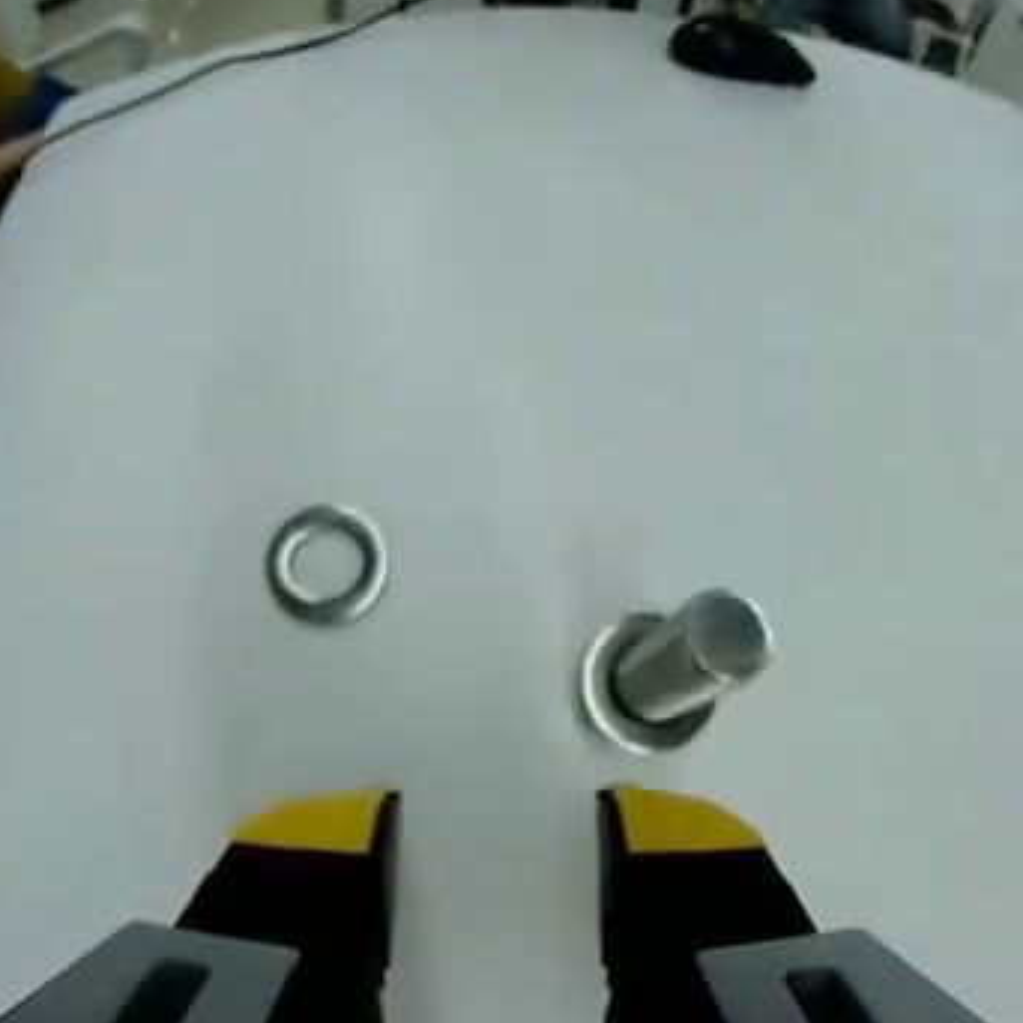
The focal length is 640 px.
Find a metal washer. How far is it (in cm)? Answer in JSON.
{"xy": [321, 518], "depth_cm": 18.3}
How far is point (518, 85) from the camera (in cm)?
29.3
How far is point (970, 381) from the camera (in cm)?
21.4
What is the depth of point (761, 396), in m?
0.205
